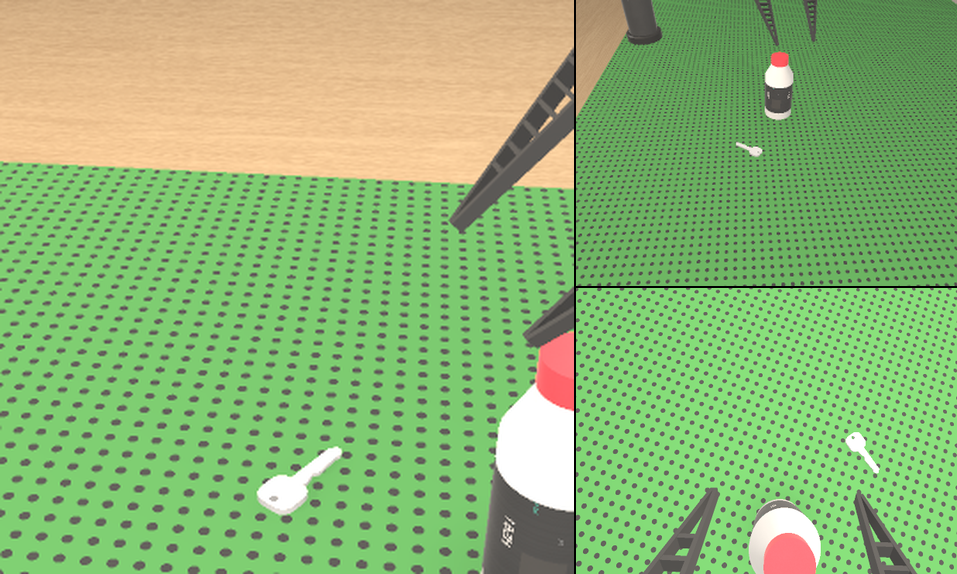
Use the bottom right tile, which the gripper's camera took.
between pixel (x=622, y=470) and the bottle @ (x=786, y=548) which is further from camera pixel (x=622, y=470)
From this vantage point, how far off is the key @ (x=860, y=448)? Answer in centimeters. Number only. 27.3
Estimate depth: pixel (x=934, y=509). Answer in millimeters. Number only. 265
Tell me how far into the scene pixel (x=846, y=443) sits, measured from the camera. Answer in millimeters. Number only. 275
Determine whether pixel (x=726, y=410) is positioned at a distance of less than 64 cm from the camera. Yes.
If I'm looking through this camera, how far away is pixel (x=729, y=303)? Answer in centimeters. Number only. 30.7
